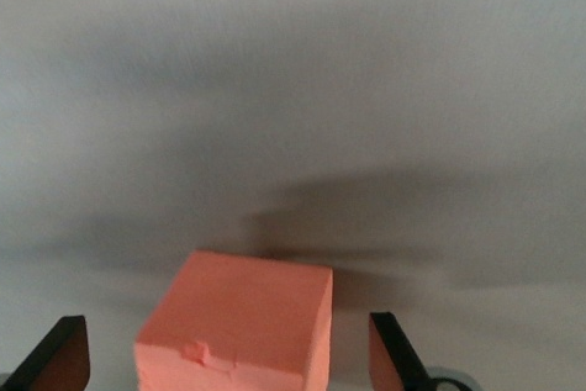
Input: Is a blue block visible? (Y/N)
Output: N
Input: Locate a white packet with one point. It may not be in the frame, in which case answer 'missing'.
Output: missing
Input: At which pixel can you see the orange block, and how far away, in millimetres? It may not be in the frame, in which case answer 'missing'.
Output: <233, 357>, 141 millimetres
